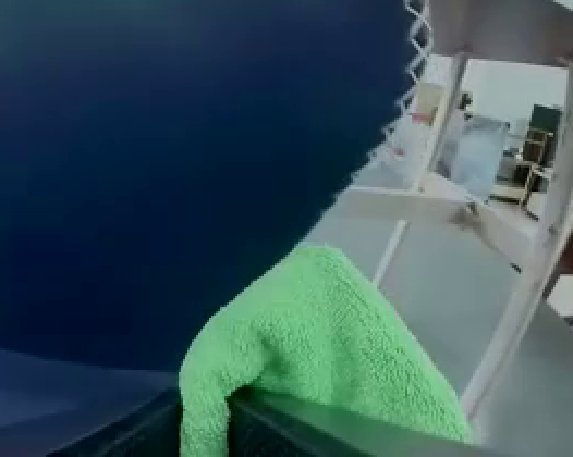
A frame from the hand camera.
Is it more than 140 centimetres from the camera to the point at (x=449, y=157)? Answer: yes
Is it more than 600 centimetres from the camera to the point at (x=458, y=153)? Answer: no
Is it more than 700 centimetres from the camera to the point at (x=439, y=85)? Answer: no
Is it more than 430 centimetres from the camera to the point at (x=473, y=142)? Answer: no
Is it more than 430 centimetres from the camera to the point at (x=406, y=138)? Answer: no
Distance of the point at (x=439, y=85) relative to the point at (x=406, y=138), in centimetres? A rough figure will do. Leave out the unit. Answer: 93
